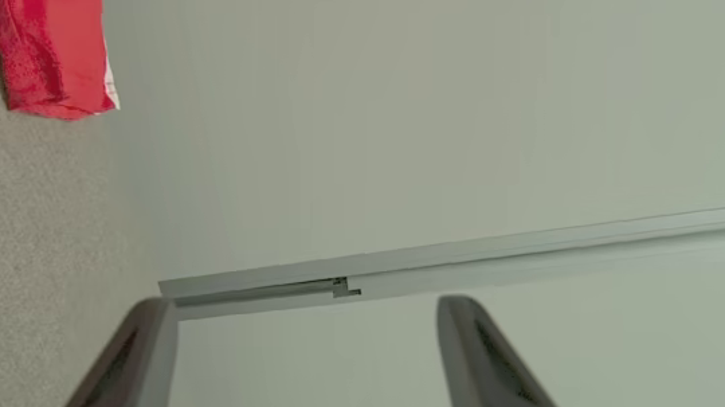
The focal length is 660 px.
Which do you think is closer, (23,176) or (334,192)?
(23,176)

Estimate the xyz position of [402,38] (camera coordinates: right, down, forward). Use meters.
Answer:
(0.039, -0.164, 0.683)

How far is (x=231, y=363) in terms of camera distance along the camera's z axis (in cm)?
84.3

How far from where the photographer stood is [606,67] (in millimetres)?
712

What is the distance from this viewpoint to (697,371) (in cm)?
88.0

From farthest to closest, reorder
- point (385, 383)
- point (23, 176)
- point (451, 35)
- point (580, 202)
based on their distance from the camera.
point (385, 383), point (580, 202), point (451, 35), point (23, 176)

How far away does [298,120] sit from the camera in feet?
2.323

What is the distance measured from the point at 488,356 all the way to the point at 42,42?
0.250m

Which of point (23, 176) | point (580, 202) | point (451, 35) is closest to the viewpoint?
point (23, 176)

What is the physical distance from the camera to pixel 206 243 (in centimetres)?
76.1

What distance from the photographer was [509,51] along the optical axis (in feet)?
2.289

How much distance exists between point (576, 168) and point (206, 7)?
432 millimetres

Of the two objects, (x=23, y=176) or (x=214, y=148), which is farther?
(x=214, y=148)

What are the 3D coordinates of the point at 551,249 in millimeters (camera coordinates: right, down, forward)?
(225, 56, 801)

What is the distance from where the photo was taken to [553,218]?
2.553 ft

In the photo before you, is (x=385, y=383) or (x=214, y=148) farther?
(x=385, y=383)

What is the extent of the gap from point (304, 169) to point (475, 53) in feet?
0.708

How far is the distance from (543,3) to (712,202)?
31.6cm

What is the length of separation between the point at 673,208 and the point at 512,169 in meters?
0.202

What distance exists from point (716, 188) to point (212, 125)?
571 millimetres

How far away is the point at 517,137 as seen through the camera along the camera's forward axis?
736mm

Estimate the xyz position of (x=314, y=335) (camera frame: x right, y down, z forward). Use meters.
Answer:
(-0.061, 0.170, 0.833)

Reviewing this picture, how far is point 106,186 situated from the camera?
38.5 cm
